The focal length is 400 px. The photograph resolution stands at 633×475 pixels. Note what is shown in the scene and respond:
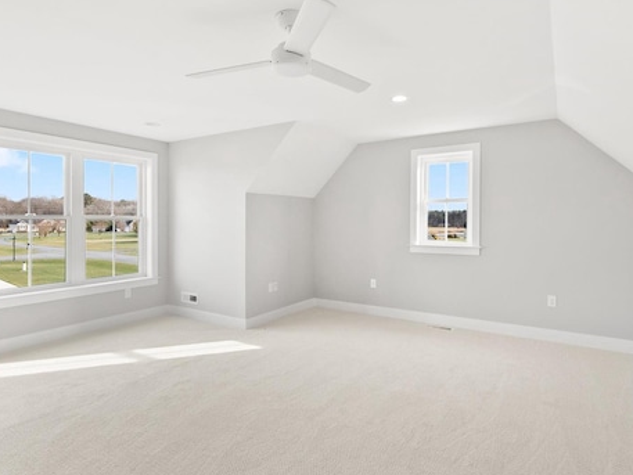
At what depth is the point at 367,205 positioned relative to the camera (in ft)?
17.9

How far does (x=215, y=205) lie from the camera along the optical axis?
16.3 ft

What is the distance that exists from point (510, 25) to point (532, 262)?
116 inches

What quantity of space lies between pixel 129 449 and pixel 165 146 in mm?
3992

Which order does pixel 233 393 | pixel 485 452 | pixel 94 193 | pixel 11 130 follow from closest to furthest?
pixel 485 452
pixel 233 393
pixel 11 130
pixel 94 193

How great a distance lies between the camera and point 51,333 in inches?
168

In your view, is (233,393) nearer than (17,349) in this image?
Yes

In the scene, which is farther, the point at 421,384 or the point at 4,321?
the point at 4,321

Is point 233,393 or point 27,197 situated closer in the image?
point 233,393

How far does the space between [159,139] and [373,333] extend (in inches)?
142

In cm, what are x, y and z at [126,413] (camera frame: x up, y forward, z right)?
(-116, 273, -126)

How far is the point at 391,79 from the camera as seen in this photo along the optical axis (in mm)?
2984

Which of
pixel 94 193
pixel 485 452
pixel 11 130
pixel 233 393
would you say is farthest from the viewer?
pixel 94 193

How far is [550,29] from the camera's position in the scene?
216 centimetres

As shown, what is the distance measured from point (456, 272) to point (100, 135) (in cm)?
449

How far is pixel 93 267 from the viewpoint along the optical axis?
4.82m

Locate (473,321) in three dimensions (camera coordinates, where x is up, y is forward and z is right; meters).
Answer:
(-0.97, 4.74, 1.82)

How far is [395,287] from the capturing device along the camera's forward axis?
17.3 ft

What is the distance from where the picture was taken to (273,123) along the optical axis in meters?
4.37

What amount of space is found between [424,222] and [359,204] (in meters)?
0.91

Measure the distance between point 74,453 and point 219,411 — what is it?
845mm

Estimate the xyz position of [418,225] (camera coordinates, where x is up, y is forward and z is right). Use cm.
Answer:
(17, 514, 131)

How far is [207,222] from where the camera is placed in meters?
5.07
